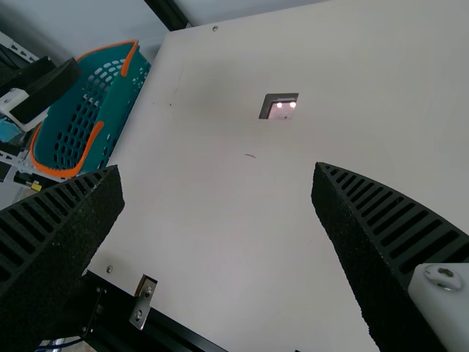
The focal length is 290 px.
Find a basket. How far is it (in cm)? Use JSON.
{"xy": [74, 142], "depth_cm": 83.7}
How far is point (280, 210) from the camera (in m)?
0.421
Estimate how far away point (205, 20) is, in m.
0.727
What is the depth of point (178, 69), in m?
0.673
